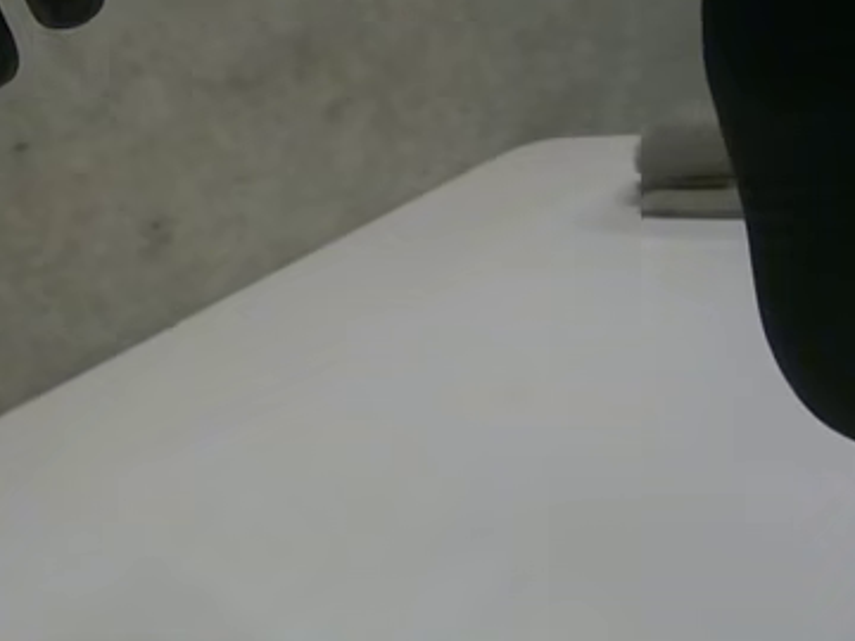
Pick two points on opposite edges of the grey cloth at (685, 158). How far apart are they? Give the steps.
Actual span: about 6.4 cm
Endpoints: (683, 123), (689, 217)
Apparent span = sqrt((689 - 683)^2 + (217 - 123)^2) = 94 px
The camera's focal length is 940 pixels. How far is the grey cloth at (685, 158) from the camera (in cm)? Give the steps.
Depth = focal length * actual span / apparent span = 940 * 6.4 / 94 = 64.0 cm
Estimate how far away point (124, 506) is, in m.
0.468
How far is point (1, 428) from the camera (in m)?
0.631
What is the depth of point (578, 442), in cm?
40.7
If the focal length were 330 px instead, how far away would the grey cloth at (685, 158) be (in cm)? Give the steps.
Depth = focal length * actual span / apparent span = 330 * 6.4 / 94 = 22.5 cm
